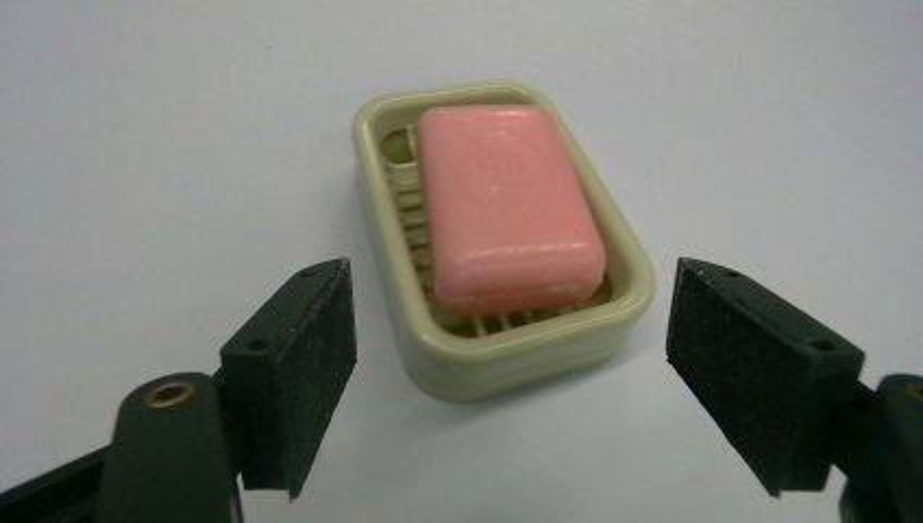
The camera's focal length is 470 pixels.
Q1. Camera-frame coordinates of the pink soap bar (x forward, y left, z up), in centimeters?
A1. [14.5, -1.6, 0.8]

